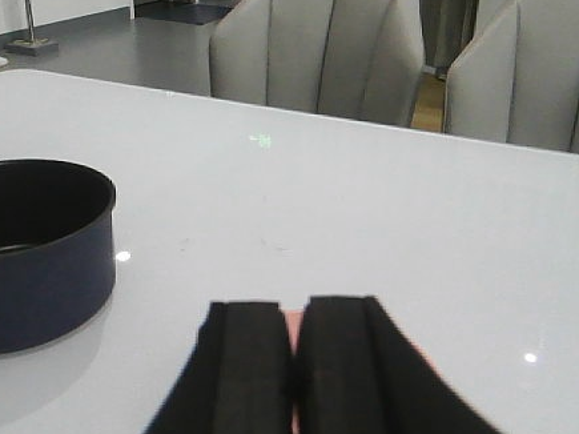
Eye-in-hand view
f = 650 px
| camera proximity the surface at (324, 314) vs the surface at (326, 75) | The surface at (324, 314). |
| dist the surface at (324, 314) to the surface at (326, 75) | 1.4 meters. |
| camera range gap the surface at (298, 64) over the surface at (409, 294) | 0.9 meters. |
